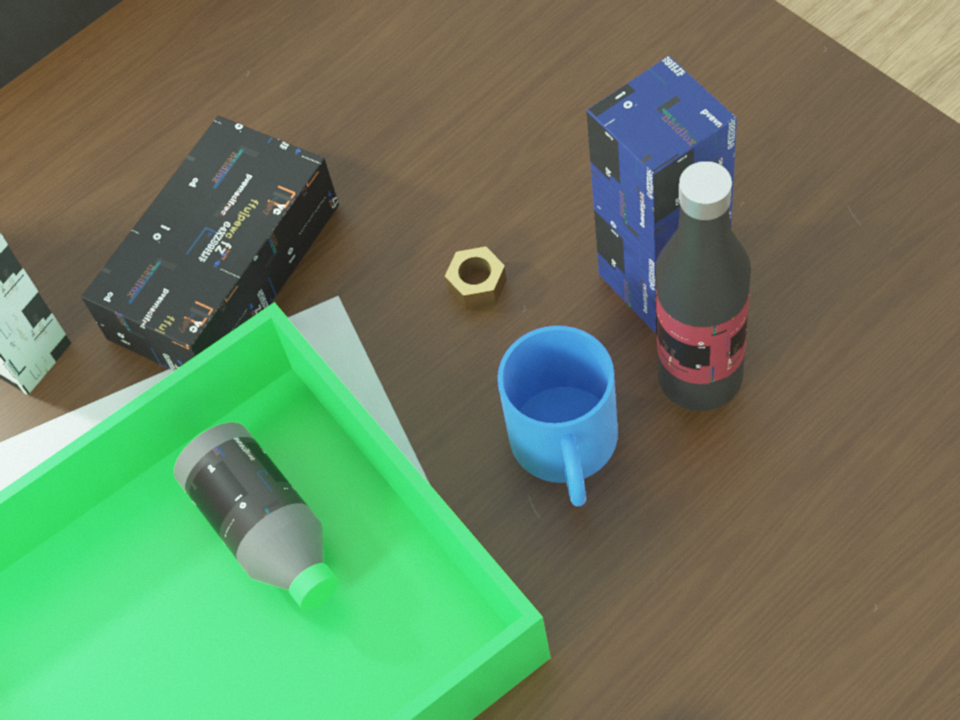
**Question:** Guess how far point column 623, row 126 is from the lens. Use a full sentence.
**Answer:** The distance between the lens and point column 623, row 126 is 1013 millimeters.

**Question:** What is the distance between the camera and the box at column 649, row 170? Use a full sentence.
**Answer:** The box at column 649, row 170 has a depth from the camera of 995 millimeters.

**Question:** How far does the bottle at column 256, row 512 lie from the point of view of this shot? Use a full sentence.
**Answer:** The range from the camera to the bottle at column 256, row 512 is 1055 millimeters.

